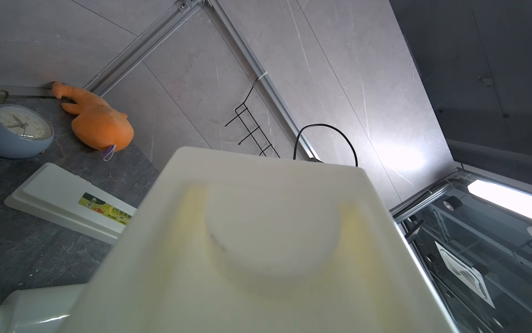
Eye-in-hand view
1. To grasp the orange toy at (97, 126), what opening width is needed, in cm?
10.9 centimetres
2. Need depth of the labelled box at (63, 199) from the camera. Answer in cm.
33.9 centimetres
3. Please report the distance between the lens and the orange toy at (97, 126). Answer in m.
0.445 metres
